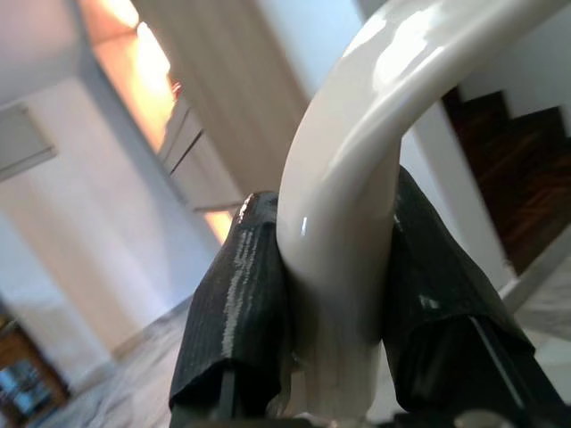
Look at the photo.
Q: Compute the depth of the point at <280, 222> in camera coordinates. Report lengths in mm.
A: About 65 mm.
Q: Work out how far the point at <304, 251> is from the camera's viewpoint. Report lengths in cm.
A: About 6.2 cm.
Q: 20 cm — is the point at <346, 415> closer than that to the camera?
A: Yep.
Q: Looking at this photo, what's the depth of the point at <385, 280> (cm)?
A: About 6.5 cm.
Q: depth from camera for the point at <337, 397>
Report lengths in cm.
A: About 8.2 cm.
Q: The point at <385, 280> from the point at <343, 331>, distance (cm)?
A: About 1.3 cm.
